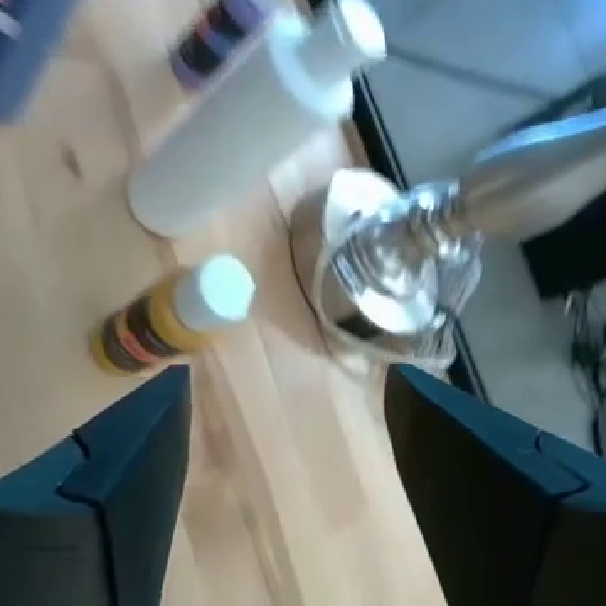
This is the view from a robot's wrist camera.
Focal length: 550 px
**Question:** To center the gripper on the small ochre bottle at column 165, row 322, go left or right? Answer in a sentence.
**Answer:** Relative to the end effector, the small ochre bottle at column 165, row 322 falls on the left.

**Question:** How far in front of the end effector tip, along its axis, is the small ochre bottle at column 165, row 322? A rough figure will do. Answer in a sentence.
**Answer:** The forward offset of the small ochre bottle at column 165, row 322 from the gripper's fingertips along the gripper's axis is 111 mm.

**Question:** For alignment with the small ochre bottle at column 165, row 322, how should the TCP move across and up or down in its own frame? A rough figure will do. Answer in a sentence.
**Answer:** The alignment correction needed for the small ochre bottle at column 165, row 322 in gripper coordinates is 45 mm to the left and 32 mm down.

